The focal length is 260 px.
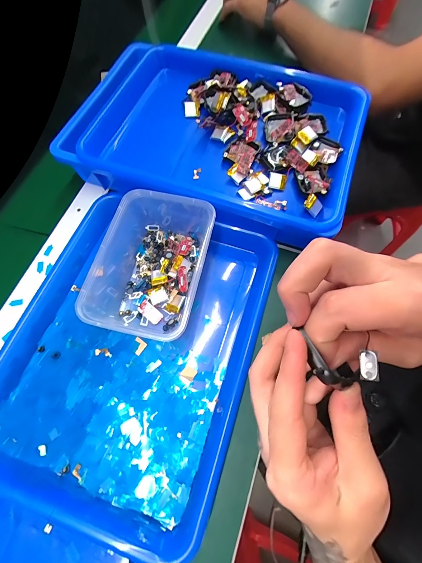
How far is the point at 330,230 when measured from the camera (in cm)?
28.0

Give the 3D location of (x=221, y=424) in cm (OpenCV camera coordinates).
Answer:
(1.1, 14.5, 26.4)

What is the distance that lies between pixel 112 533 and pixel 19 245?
0.482 meters

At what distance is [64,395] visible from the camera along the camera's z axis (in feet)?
0.900

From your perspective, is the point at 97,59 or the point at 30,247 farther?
the point at 97,59

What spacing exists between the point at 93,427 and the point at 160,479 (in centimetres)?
8.2

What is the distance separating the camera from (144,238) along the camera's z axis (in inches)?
13.39

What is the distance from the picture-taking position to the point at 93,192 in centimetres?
38.1

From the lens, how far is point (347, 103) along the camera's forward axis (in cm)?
36.6

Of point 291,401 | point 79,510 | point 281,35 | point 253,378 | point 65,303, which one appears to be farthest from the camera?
point 281,35

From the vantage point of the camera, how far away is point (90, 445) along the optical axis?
25.5 centimetres

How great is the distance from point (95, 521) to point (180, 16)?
1443 millimetres

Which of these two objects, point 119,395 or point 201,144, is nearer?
point 119,395

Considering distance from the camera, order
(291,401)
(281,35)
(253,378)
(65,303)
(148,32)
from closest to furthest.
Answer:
(291,401) → (253,378) → (65,303) → (281,35) → (148,32)

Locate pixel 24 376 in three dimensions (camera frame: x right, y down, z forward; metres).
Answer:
(-0.205, 0.105, 0.287)

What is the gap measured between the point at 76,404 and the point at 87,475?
0.065m

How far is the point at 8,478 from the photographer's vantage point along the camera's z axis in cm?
23.4

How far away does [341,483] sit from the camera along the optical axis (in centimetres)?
14.9

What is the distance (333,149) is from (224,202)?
0.547 ft

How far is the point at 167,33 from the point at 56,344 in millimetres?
1347

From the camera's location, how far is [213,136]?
0.350 meters

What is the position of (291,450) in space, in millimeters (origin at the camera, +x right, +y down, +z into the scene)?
(41, 86, 133)
